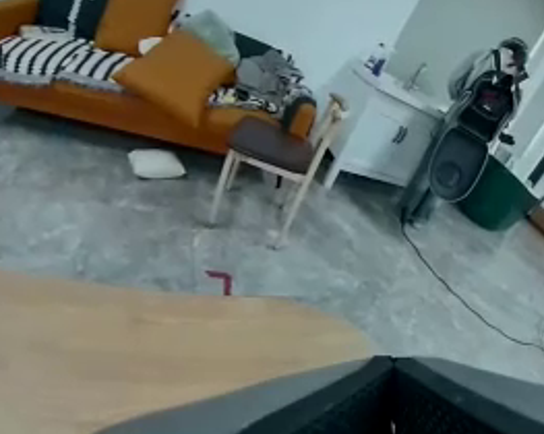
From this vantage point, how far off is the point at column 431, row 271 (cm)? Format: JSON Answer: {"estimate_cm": 167}
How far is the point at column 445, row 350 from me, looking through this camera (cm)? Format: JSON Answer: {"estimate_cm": 119}
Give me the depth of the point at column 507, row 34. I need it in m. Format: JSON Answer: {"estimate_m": 1.95}
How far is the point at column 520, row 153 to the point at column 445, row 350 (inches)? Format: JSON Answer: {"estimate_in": 128}
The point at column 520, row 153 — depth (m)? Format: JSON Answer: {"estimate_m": 3.00}
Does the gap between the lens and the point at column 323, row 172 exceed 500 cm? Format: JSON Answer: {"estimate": false}
